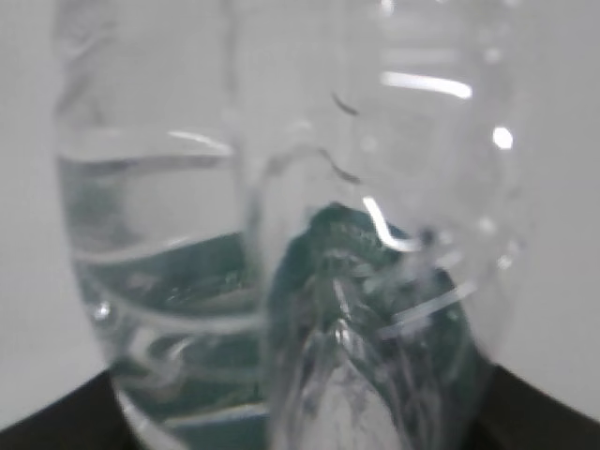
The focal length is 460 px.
The distance from the camera to the surface at (x=586, y=287) is 0.302m.
The surface at (x=562, y=155) and the surface at (x=24, y=281) are 0.354m apart.
In this image, the depth of the surface at (x=36, y=149) is roughly 0.275m.
The camera sees the surface at (x=17, y=122) at a depth of 0.261m.
The camera sees the surface at (x=562, y=155) at a depth of 0.322m.
The surface at (x=24, y=281) lies at roughly 0.269m from the camera.
